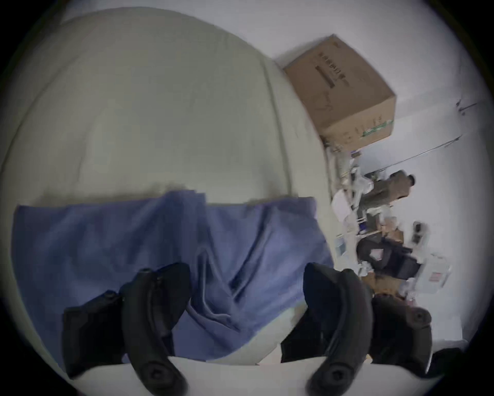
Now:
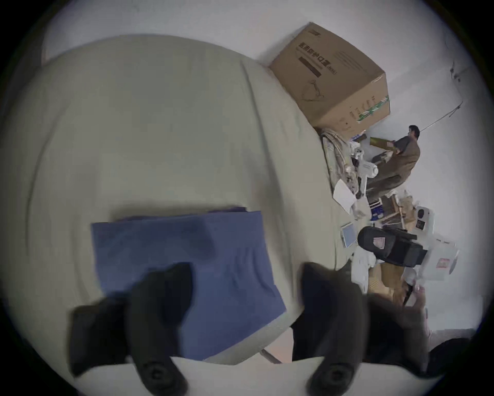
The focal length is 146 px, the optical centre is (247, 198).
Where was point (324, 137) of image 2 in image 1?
[328, 147]
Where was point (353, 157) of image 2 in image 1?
[350, 171]
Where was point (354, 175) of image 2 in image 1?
[349, 189]
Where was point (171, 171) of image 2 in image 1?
[188, 145]
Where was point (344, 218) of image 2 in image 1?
[339, 228]
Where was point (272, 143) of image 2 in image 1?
[287, 142]
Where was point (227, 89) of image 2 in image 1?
[249, 79]
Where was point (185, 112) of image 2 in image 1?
[208, 87]
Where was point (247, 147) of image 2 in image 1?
[267, 140]
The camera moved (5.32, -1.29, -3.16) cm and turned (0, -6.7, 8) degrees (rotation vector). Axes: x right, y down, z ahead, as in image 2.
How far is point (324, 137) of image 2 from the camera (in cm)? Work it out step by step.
Same point in image 1: (328, 147)
Lens distortion: too large to triangulate
Depth by eye ≈ 60.7 cm
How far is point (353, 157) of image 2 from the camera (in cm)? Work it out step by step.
Same point in image 1: (350, 171)
Lens distortion: too large to triangulate
Depth by eye ≈ 61.8 cm
